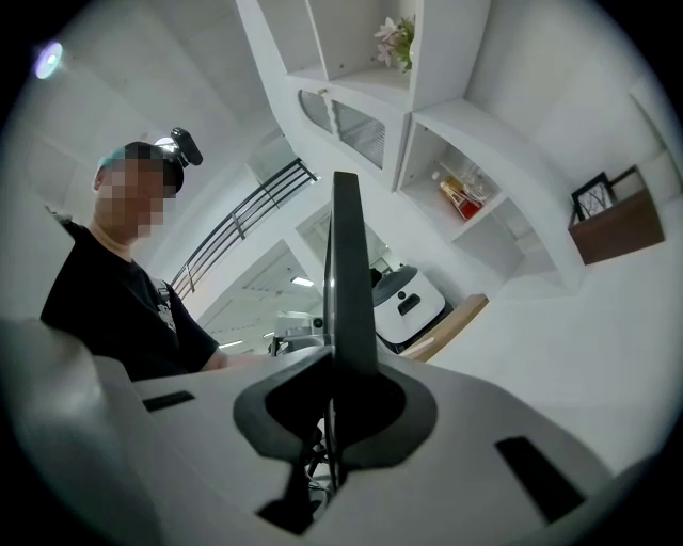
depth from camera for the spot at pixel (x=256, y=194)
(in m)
The camera is 2.620 metres from the spot at pixel (x=256, y=194).
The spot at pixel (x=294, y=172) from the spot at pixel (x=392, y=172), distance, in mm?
Looks like 2736 millimetres.
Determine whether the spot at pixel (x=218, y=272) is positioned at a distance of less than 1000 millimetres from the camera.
no
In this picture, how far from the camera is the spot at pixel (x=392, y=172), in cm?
Depth: 45.0 centimetres.
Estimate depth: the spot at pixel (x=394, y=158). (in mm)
393 millimetres from the camera.
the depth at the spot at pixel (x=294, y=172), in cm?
I'd say 255.0 centimetres.
